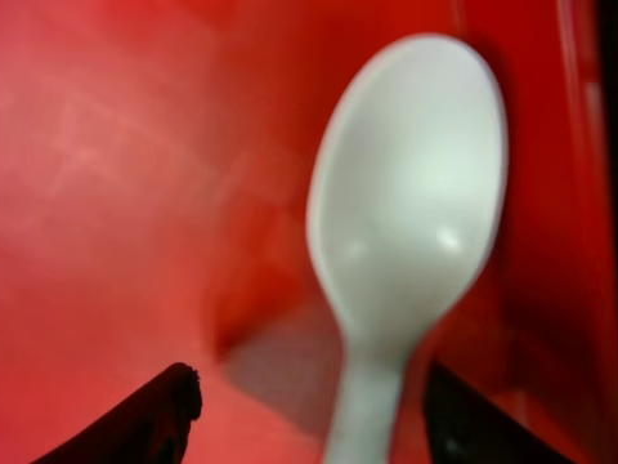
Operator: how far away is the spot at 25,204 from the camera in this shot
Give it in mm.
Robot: About 105 mm
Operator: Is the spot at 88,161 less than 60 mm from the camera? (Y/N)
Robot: N
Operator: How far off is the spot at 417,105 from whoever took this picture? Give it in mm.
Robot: About 73 mm
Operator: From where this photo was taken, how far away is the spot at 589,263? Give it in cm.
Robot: About 7.3 cm
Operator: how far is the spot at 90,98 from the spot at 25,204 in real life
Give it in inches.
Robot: About 1.4 in
